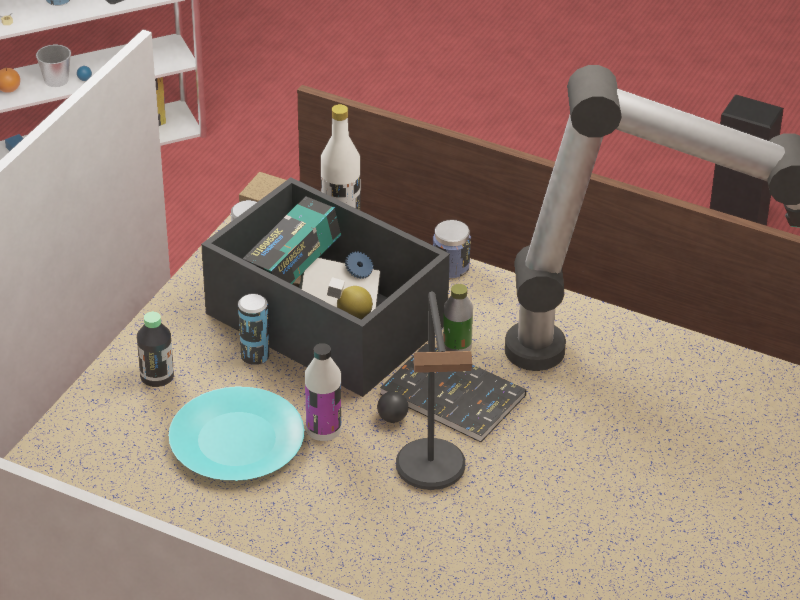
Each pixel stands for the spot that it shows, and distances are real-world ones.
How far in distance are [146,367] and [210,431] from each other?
0.588 ft

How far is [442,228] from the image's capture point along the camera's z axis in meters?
4.251

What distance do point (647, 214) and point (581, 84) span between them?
65.4 centimetres

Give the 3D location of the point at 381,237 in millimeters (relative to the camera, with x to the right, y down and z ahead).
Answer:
(-35, -117, 4152)

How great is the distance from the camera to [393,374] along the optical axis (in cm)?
404.9

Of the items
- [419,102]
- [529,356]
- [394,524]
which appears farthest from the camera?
[419,102]

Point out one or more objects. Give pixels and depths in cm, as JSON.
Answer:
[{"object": "block", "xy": [335, 288], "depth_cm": 404.0}, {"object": "box", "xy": [296, 240], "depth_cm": 409.4}]

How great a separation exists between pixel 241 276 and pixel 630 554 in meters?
0.893

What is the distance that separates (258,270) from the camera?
4.033 meters

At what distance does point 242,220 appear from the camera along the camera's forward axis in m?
4.148

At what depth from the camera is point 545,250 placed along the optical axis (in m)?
3.927

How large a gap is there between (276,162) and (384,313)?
196.9cm

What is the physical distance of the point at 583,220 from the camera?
14.486 ft

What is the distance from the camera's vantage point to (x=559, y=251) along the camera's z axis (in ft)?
12.890

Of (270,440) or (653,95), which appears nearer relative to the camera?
(270,440)

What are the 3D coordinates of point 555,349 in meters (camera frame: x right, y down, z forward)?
(0.287, 0.091, 4.077)

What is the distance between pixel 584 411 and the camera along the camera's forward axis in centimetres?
400.1

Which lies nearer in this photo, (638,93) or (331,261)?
(331,261)
